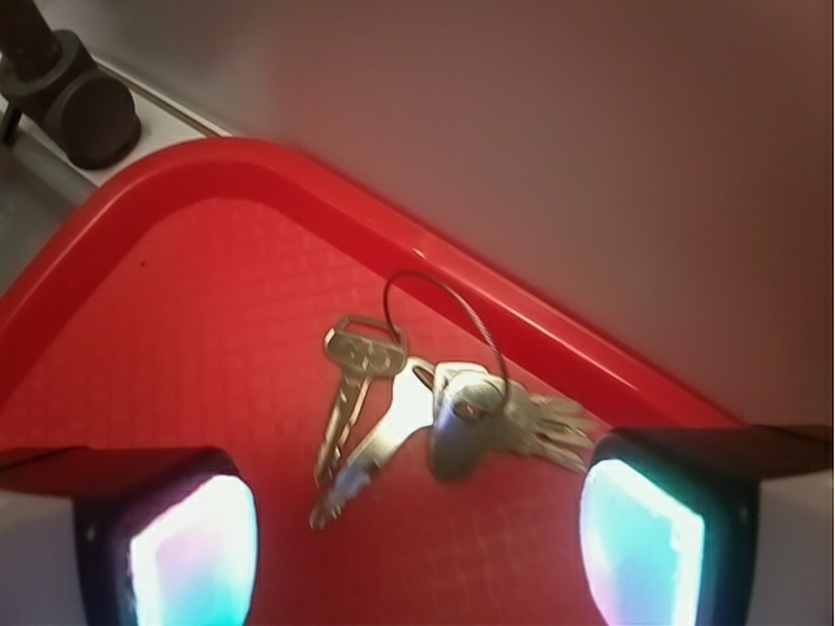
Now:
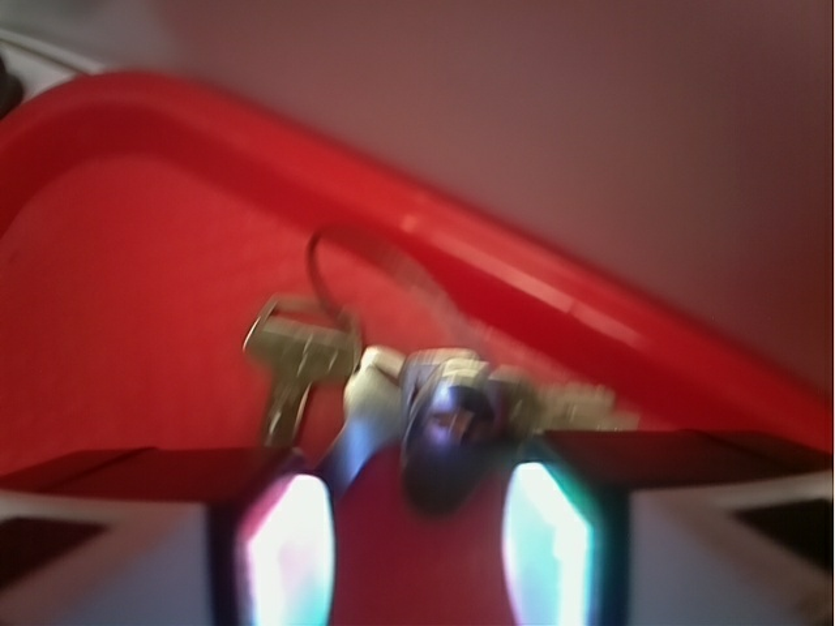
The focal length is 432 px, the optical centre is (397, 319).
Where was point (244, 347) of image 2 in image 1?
[322, 348]
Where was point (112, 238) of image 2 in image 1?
[226, 259]
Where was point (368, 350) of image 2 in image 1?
[411, 358]
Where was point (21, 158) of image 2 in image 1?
[158, 189]
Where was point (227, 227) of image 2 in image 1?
[314, 261]
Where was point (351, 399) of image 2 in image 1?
[397, 392]
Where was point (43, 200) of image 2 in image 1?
[169, 223]
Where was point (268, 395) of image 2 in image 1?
[336, 384]
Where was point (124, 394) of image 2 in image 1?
[228, 374]
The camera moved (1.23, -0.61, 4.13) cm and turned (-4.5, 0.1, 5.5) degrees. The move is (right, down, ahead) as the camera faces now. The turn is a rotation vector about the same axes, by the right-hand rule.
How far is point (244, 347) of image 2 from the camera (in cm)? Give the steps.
Match in image 1: (322, 348)
Lens distortion: small
Corrected for the turn = (322, 348) rotated by (4.5, -0.1, -5.5) degrees = (323, 321)
Shift in x = 323 - 244 = 79 px
Pixels from centre = 323 - 397 = -74 px
Depth = (focal length * move right - pixels from centre * move ahead) / shift = (432 * 1.23 - (-74) * 4.13) / 79 = (531.36 - (-305.62)) / 79 = 836.98 / 79 = 10.6 cm
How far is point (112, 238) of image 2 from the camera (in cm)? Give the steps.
Match in image 1: (226, 259)
Lens distortion: too large to triangulate
Estimated depth ~ 11.4 cm
